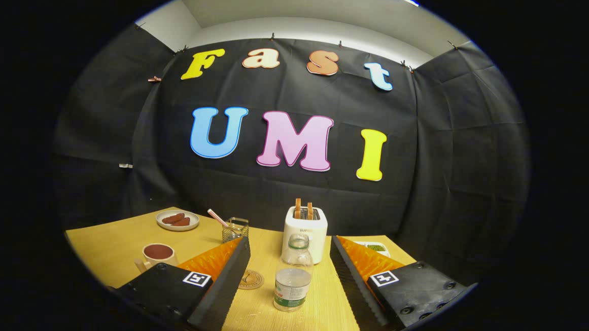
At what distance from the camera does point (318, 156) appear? 75.0 centimetres.
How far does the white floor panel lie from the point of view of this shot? No white floor panel in view.
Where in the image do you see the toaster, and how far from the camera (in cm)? (305, 225), 39.8 centimetres
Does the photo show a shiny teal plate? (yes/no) No.
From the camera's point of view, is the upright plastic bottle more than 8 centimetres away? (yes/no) Yes.
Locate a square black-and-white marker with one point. (197, 279)
